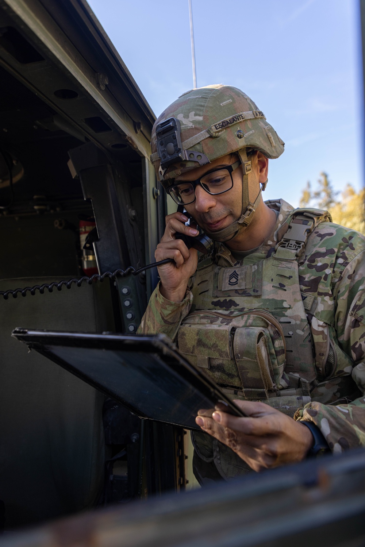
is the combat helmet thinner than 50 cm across yes
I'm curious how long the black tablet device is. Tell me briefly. Roughly 30.7 cm at its longest.
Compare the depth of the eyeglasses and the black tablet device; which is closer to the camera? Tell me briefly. The black tablet device is closest.
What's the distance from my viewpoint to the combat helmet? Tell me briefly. About 88.0 cm.
